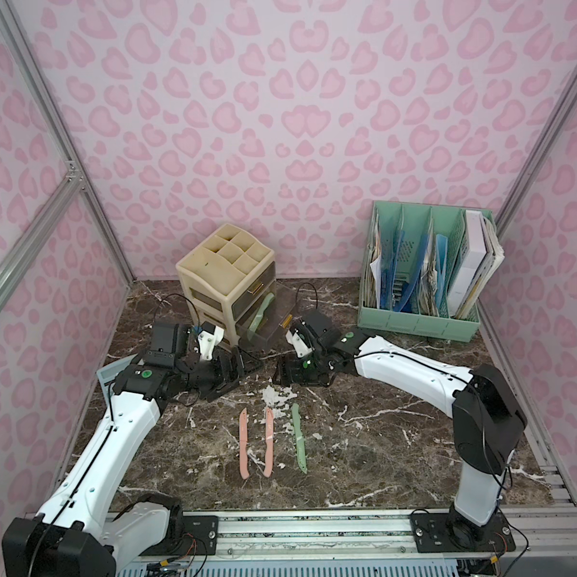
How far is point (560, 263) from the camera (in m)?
0.90
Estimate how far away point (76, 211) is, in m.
0.98
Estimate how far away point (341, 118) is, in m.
0.89
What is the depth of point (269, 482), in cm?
82.1
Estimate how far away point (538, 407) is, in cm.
97.6
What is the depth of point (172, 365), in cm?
60.3
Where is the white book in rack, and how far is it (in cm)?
(481, 253), 93.7 cm
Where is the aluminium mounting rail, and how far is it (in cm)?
(368, 537), 76.0 cm
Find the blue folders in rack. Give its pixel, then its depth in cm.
(391, 254), 98.6 cm
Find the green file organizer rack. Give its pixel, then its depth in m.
(424, 265), 0.951 m
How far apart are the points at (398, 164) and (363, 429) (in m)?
0.71
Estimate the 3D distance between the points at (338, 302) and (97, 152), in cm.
80.3
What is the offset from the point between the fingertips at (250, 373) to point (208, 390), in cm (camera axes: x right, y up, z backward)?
-7.3, -2.0, 7.3
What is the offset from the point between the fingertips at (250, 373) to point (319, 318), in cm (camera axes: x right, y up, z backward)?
13.9, 11.8, 6.2
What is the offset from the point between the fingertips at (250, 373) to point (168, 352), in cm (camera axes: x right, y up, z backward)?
-12.2, 6.4, 16.0
